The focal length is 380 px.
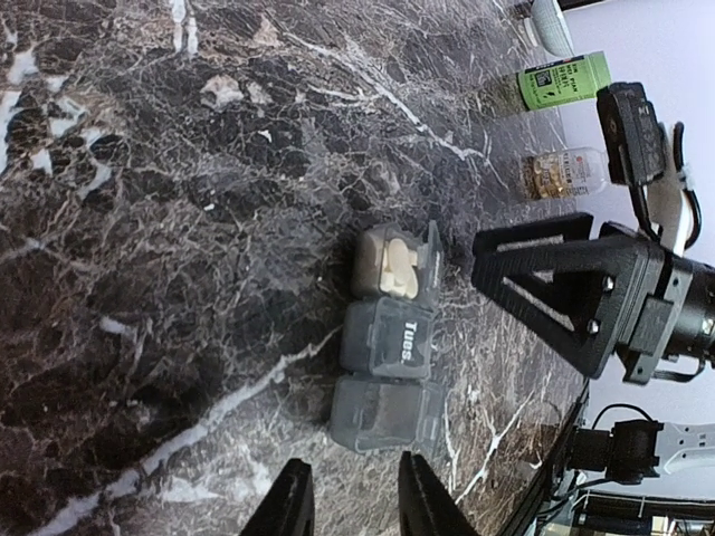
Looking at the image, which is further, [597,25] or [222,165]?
[597,25]

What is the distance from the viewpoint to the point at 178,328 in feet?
0.337

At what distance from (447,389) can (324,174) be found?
0.140 meters

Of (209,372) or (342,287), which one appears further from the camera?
(342,287)

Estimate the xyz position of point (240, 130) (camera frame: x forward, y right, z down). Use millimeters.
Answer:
(121, -36, -47)

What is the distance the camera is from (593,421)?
62.3 centimetres

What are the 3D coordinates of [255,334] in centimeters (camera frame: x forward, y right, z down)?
(12.2, -3.0, 2.1)

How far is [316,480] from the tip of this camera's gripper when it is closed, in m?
0.055

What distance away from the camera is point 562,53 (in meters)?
0.437

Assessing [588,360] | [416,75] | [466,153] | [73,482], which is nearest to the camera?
[73,482]

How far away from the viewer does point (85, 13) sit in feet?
0.258

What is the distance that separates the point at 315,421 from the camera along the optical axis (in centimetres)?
13.9

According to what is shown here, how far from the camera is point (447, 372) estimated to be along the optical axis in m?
0.209

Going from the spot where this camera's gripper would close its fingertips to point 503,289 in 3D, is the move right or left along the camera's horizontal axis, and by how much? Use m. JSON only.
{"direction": "right", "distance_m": 0.071}

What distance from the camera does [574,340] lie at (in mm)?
156

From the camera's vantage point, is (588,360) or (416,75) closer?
(588,360)

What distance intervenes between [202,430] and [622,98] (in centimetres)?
22.6

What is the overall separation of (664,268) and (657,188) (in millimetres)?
47

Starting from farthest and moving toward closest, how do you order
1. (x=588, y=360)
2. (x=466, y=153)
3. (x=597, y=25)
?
(x=597, y=25) → (x=466, y=153) → (x=588, y=360)

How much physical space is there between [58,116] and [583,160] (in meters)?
0.404

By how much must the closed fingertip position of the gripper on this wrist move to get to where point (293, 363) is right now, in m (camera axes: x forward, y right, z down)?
(0.040, -0.022, -0.021)

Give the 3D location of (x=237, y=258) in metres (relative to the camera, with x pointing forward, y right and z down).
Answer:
(0.119, -0.035, -0.004)

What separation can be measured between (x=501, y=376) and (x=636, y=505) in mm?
669

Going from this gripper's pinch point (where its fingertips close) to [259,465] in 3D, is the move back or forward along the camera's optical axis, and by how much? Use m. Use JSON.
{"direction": "forward", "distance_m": 0.026}

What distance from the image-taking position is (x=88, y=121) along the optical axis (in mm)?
84

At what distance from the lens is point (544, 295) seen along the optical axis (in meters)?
0.217

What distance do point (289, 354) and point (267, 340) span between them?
0.036 feet
